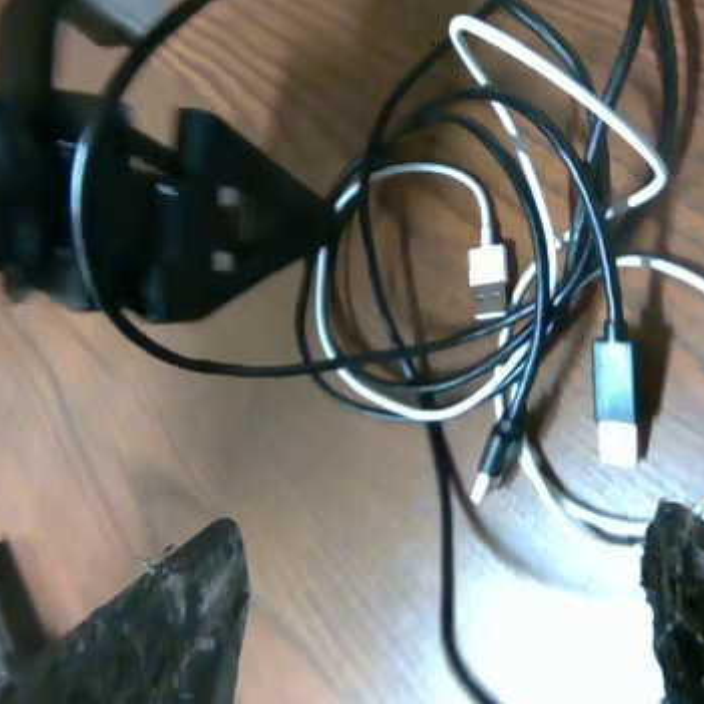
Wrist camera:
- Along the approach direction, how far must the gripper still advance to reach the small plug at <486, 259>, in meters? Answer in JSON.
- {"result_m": 0.160}
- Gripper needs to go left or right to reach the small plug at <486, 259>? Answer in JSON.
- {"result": "right"}
